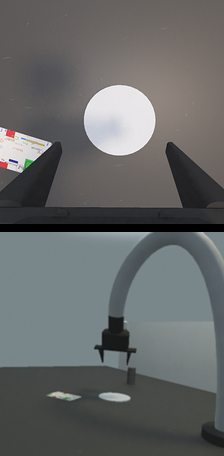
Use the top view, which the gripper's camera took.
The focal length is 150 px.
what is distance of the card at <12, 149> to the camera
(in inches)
Roughly 8 in
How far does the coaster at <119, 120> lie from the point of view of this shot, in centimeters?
Roughly 20 cm
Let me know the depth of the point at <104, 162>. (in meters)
Roughly 0.21 m
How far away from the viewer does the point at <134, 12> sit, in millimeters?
Roughly 183 mm
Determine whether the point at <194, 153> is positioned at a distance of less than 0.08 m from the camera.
No
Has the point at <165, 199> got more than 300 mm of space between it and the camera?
No
